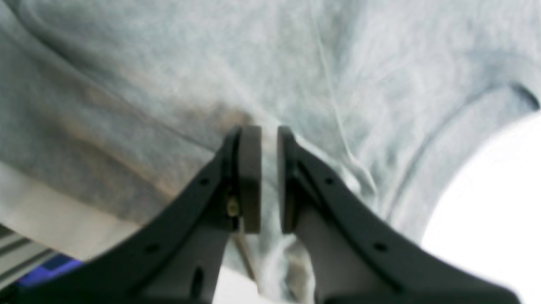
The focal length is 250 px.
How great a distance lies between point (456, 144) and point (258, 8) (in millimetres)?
167

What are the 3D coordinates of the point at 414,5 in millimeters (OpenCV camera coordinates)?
(95, -97, 169)

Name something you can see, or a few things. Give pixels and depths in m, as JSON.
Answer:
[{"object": "t-shirt", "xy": [155, 60], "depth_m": 0.143}]

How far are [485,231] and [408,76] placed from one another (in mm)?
145

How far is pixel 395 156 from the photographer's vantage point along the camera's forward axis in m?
0.163

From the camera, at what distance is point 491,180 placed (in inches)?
7.83

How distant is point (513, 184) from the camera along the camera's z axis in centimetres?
20.1

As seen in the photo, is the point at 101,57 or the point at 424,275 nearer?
the point at 424,275

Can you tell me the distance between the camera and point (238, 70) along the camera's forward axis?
0.161 metres

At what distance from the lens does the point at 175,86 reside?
0.472 ft

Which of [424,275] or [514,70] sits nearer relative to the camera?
[424,275]

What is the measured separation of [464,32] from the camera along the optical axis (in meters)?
0.176

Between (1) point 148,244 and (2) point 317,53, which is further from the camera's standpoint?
(2) point 317,53

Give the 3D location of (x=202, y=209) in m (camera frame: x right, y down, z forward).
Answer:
(-0.019, 0.016, 0.069)

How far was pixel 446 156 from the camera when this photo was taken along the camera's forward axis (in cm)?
18.5

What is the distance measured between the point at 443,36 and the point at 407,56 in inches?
1.14

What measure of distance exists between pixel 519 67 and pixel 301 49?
15.8 cm

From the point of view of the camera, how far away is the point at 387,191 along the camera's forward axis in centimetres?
16.5
